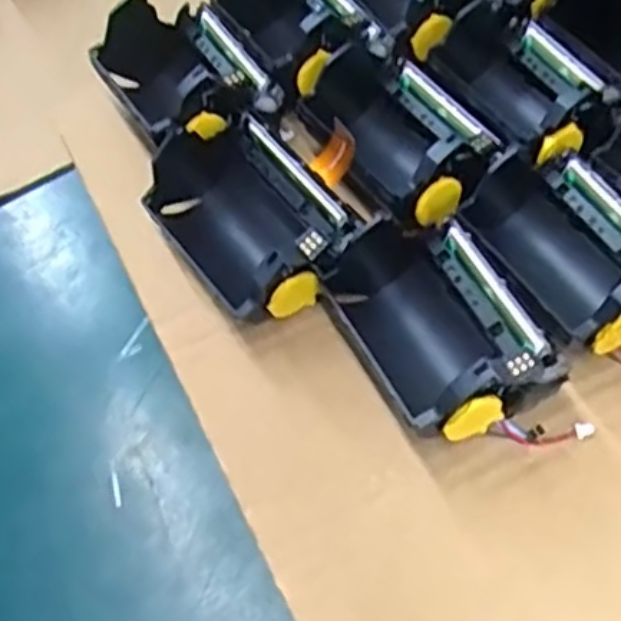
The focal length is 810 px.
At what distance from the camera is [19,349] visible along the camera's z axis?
35.4 cm

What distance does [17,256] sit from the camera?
37.0 centimetres

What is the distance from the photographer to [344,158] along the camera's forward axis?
0.29 meters

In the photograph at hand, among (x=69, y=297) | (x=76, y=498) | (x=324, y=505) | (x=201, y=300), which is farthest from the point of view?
(x=69, y=297)

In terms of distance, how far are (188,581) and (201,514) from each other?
2.5 centimetres

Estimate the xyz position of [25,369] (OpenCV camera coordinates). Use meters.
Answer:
(-0.124, 0.026, 0.350)

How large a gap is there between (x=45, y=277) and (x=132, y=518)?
0.395 ft

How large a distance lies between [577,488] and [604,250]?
0.279 feet

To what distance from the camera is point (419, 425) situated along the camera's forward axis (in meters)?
0.24

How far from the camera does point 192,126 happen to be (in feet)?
0.96

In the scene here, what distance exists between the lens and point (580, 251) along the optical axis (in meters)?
0.29

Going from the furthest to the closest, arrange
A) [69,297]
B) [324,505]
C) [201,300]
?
[69,297] → [201,300] → [324,505]

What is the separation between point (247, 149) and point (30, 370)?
140 mm

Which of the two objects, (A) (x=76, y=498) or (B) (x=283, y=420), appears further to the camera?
(A) (x=76, y=498)

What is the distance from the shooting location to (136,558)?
12.16 inches

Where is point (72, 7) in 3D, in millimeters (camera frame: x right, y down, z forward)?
(-129, -163, 433)

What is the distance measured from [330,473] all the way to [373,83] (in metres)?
0.16

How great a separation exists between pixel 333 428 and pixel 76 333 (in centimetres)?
14.2

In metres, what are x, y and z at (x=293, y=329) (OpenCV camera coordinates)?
(-0.006, 0.007, 0.290)

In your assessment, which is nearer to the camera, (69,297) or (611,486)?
(611,486)

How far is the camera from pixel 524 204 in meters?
0.31

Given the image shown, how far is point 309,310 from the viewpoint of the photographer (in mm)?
291

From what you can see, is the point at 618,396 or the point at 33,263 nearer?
the point at 618,396
